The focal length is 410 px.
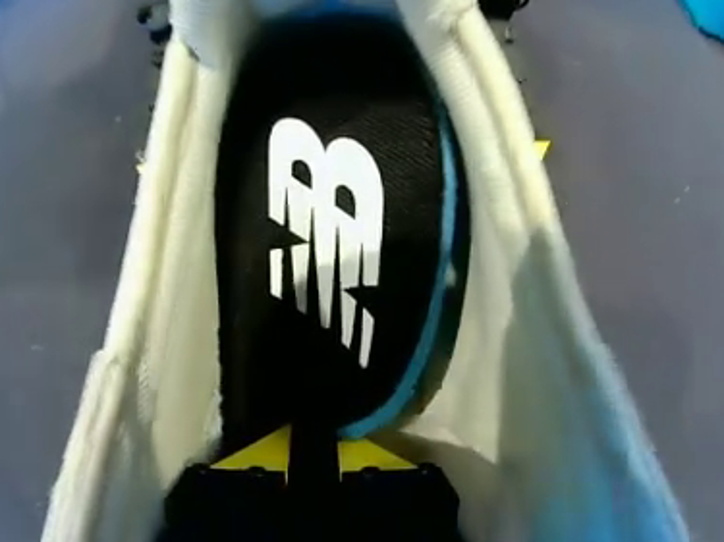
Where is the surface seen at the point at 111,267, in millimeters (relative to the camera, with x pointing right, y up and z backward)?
(-106, 2, -150)

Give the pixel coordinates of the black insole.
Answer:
[336, 269]

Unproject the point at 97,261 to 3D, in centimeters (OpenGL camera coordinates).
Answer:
(-11.5, 0.5, -15.1)

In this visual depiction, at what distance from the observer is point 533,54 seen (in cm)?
16.2

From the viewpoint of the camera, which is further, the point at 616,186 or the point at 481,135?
the point at 616,186

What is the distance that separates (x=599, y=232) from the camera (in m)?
0.148

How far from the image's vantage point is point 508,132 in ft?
0.214

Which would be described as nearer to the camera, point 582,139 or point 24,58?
point 582,139

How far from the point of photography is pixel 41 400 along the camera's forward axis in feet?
0.460

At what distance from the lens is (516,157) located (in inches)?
2.59

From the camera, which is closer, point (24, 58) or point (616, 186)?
point (616, 186)

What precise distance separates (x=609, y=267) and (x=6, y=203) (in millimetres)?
298

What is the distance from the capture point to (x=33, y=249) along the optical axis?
0.153 meters

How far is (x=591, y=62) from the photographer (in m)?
0.161

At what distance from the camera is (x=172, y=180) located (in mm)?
66

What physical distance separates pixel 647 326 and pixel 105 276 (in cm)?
23.3

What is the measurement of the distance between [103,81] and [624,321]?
274mm
